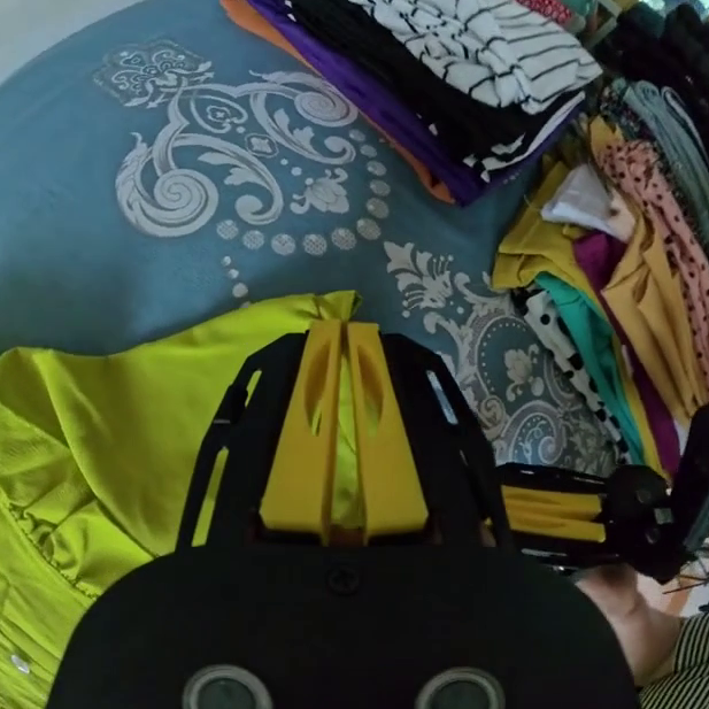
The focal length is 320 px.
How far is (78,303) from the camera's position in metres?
0.203

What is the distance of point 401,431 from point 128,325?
238mm

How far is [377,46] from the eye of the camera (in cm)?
21.0

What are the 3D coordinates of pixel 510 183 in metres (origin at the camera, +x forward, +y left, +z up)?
(0.364, -0.211, 0.225)

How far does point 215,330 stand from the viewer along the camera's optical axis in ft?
0.752

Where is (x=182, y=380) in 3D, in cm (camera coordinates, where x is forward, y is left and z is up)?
(22.1, 12.9, -2.1)

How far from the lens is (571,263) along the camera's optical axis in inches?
10.80

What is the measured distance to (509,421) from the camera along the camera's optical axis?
31.3cm

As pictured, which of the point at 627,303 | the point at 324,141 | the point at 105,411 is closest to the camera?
the point at 105,411

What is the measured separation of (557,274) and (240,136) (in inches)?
13.74

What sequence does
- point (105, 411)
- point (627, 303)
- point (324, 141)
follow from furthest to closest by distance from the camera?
point (324, 141) → point (627, 303) → point (105, 411)

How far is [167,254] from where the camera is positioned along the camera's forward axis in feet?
0.762

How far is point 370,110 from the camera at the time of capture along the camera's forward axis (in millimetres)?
266

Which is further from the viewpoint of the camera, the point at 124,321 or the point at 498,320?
the point at 498,320

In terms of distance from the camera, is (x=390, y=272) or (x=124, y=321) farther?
(x=390, y=272)

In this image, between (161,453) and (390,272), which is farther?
(390,272)

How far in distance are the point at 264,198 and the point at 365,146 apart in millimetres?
133

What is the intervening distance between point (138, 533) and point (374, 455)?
0.219 metres

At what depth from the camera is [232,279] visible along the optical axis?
9.78 inches

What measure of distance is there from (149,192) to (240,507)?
290 mm

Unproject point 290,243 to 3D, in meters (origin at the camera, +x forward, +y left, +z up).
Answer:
(0.266, 0.056, 0.097)

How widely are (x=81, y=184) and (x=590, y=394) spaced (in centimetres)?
59.9

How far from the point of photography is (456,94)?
207mm
